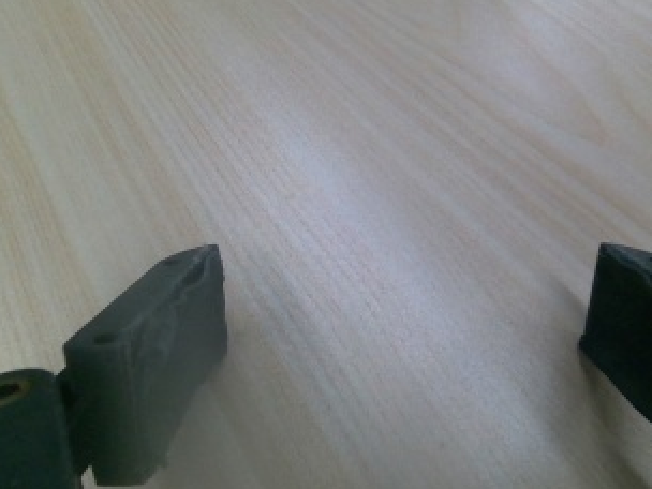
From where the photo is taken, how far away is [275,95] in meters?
0.140

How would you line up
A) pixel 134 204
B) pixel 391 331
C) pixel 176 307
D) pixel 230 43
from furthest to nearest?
1. pixel 230 43
2. pixel 134 204
3. pixel 391 331
4. pixel 176 307

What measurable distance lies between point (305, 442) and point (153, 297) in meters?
0.044

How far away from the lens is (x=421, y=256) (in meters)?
0.111

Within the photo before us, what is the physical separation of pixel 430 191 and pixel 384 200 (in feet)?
0.040

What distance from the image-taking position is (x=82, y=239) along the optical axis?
0.396 ft

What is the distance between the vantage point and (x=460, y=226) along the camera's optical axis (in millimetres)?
114

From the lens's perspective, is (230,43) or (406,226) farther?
(230,43)

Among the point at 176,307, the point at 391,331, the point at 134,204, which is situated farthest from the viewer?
the point at 134,204

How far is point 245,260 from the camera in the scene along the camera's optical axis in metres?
0.114

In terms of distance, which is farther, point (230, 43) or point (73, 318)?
point (230, 43)

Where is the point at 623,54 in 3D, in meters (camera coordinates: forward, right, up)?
(0.138, 0.093, 0.060)

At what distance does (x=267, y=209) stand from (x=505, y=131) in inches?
2.73

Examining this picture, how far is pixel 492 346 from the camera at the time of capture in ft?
0.325

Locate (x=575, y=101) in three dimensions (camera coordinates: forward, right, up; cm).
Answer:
(13.1, 7.3, 4.2)

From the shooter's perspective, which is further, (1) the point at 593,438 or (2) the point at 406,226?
(2) the point at 406,226

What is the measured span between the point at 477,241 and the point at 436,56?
66 millimetres

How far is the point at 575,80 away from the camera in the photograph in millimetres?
134

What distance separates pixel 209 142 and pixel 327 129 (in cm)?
3.3

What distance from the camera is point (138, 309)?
6.9 cm

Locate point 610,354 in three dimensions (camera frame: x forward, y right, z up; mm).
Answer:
(82, 53, -20)

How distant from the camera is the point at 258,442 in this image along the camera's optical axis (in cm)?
9.4
